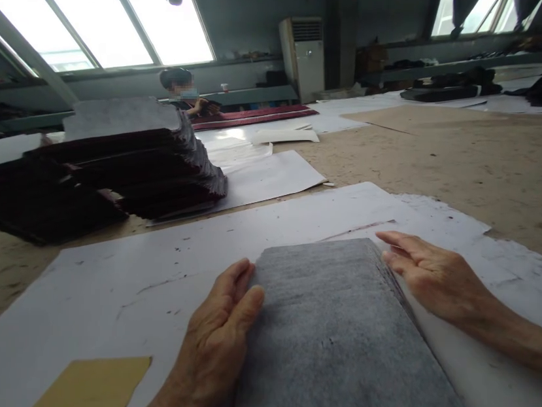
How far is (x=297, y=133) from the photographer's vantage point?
77.2cm

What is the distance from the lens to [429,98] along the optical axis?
96.2cm

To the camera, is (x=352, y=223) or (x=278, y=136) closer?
(x=352, y=223)

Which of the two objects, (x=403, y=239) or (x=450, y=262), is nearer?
(x=450, y=262)

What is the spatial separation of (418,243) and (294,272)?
148mm

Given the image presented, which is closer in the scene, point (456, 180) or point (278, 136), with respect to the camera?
point (456, 180)

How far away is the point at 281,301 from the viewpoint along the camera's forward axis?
0.230m

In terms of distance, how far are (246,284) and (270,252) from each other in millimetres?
70

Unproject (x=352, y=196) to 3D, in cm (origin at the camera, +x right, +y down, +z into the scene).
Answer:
(15.9, -1.8, 39.0)

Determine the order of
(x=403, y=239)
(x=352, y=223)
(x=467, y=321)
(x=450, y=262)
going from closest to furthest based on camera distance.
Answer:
(x=467, y=321) → (x=450, y=262) → (x=403, y=239) → (x=352, y=223)

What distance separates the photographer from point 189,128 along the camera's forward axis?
0.368 metres

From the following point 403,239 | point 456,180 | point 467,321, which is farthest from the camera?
point 456,180

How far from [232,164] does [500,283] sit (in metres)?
0.630

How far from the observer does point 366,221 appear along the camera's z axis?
322 mm

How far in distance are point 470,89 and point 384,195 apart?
48.46 inches

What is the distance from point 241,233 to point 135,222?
0.243 metres

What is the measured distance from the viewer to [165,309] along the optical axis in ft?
0.888

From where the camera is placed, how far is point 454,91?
0.946 m

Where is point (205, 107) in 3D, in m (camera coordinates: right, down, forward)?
(-0.428, -0.856, 1.426)

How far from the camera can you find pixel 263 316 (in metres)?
0.220

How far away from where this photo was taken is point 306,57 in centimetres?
324.3

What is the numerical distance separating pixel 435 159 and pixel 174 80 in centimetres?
155.4

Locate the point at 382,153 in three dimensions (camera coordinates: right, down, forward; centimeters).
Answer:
(31.0, -18.4, 53.6)
